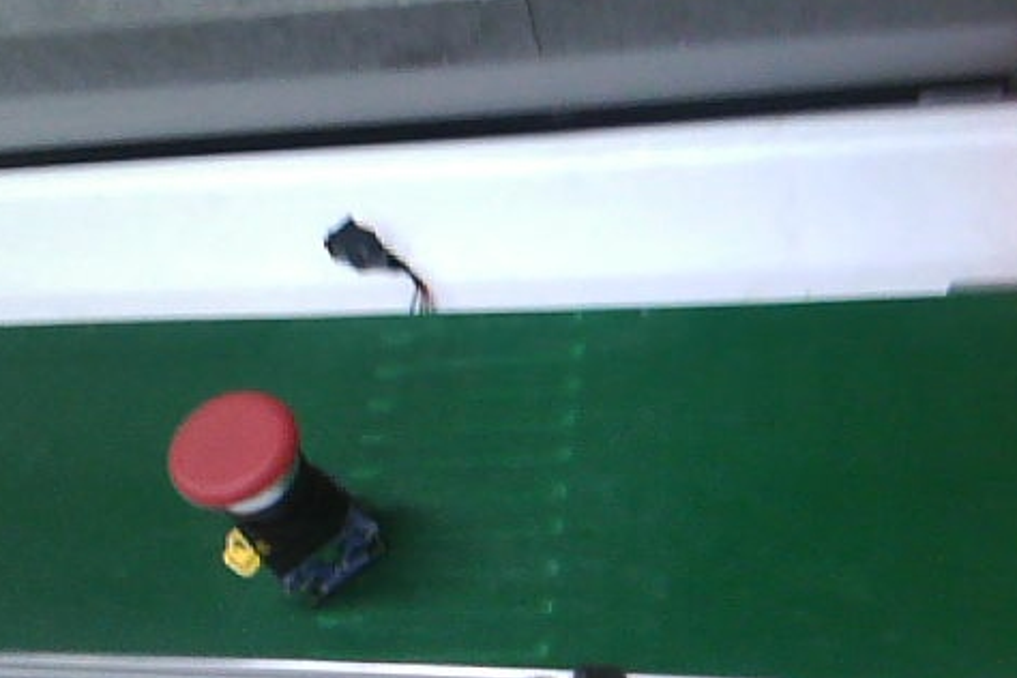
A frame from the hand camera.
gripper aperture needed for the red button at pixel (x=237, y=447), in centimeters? 3.7 cm.
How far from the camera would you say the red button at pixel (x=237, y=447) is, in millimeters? 307 mm.
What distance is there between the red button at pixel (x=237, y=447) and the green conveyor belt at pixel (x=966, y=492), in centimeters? 22.2 cm.
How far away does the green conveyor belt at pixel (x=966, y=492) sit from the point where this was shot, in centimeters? 33.1 cm.
